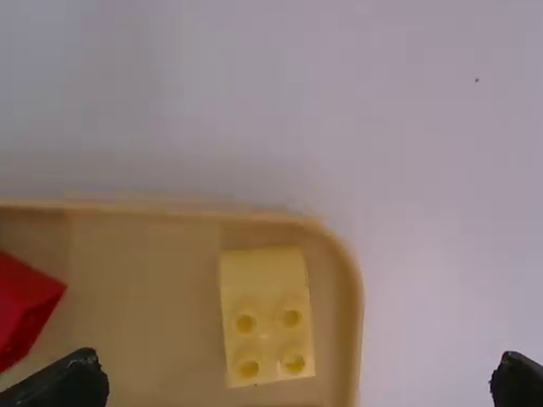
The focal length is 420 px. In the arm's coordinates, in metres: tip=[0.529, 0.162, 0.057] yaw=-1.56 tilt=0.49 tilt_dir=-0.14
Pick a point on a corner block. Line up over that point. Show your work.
Corner block: pixel (267, 321)
Spot straight below the gripper: (284, 321)
Error right in the picture ≈ -0.006 m
Error up in the picture ≈ 0.000 m
Picture right, in the arm's axes = (cos(yaw), sin(yaw)) = (cos(-1.56), sin(-1.56)) = (0.011, -1.000)
Picture up, in the arm's axes = (-sin(yaw), cos(yaw)) = (1.000, 0.011)
Move = error right * picture right + error up * picture up = -0.006 * (0.011, -1.000) + 0.000 * (1.000, 0.011) = (0.000, 0.006) m
Target = tip + move = (0.529, 0.162) + (0.000, 0.006) = (0.529, 0.168) m
Length of the move = sqrt(0.000^2 + 0.006^2) = 0.006 m
Already lined up (within 0.02 m)? 0.006 < 0.02, so yes
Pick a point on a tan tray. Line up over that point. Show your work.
Tan tray: pixel (347, 304)
Spot straight below the gripper: (284, 321)
Error right in the picture ≈ 0.027 m
Error up in the picture ≈ 0.003 m
Picture right, in the arm's axes = (cos(yaw), sin(yaw)) = (cos(-1.56), sin(-1.56)) = (0.011, -1.000)
Picture up, in the arm's axes = (-sin(yaw), cos(yaw)) = (1.000, 0.011)
Move = error right * picture right + error up * picture up = 0.027 * (0.011, -1.000) + 0.003 * (1.000, 0.011) = (0.003, -0.027) m
Target = tip + move = (0.529, 0.162) + (0.003, -0.027) = (0.532, 0.135) m
Length of the move = sqrt(0.003^2 + (-0.027)^2) = 0.027 m
Already lined up (within 0.02 m)? 0.027 >= 0.02, so no
